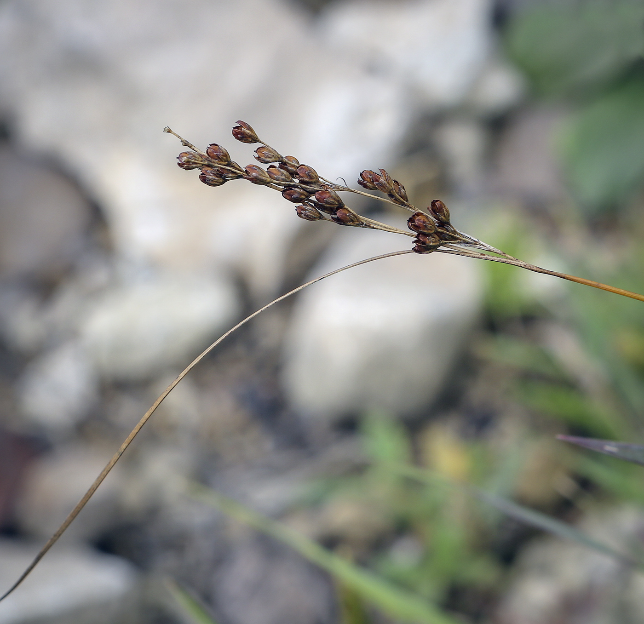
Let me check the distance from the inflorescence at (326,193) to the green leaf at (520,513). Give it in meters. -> 0.054 meters
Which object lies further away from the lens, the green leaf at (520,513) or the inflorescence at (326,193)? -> the green leaf
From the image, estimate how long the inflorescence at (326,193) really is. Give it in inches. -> 1.6 inches
